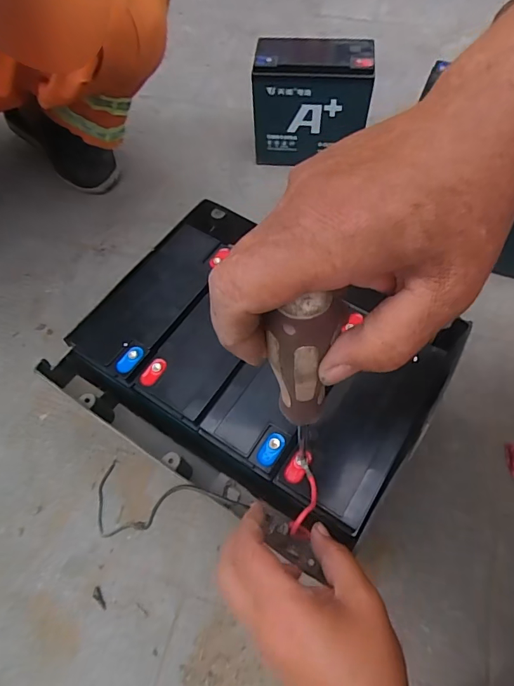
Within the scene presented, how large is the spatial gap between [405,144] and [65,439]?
53.9cm

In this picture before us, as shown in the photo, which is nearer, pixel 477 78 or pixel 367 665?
pixel 477 78

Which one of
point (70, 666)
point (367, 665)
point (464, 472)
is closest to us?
point (367, 665)

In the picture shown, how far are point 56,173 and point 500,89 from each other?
815 millimetres

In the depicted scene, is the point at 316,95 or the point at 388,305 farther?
the point at 316,95

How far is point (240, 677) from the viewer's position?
0.43 meters

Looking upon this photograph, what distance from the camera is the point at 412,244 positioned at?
14.6 cm

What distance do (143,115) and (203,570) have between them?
32.84 inches

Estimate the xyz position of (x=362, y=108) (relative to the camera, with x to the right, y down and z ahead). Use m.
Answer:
(0.169, -0.378, 0.692)

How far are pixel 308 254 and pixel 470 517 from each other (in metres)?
0.49

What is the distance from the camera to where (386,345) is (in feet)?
0.54

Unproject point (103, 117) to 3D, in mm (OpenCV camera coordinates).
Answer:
(-223, -326, 621)

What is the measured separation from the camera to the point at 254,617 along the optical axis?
0.856ft

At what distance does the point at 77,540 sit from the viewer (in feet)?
1.62

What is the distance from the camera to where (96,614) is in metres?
0.46

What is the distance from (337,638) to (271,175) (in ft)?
2.42

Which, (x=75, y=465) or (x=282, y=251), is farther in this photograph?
(x=75, y=465)

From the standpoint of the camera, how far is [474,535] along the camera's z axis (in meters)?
0.49

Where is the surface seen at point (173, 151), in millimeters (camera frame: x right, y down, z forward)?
(-166, -381, 854)

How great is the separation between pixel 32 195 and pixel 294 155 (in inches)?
18.76

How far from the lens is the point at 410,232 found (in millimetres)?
145

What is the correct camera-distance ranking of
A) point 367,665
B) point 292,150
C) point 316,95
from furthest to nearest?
point 292,150, point 316,95, point 367,665

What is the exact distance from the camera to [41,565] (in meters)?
0.48
